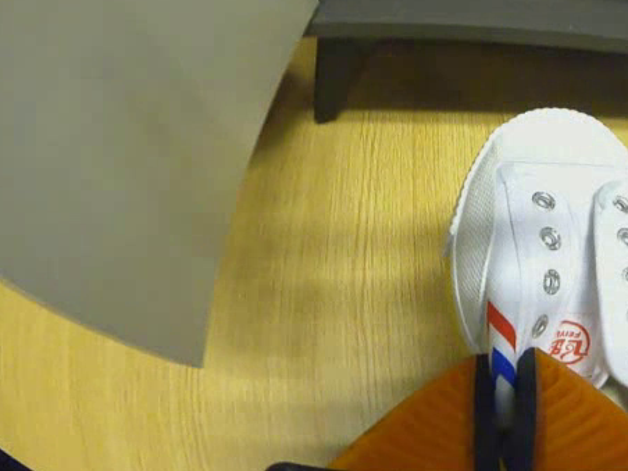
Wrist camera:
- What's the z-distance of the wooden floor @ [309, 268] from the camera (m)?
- 0.239 meters
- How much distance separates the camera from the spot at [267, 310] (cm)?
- 23.4 centimeters
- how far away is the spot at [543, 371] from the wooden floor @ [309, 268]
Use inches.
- 5.7 inches
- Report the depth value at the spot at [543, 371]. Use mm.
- 115 millimeters
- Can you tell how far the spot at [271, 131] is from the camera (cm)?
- 28.8 centimeters
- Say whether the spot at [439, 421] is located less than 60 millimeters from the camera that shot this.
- no
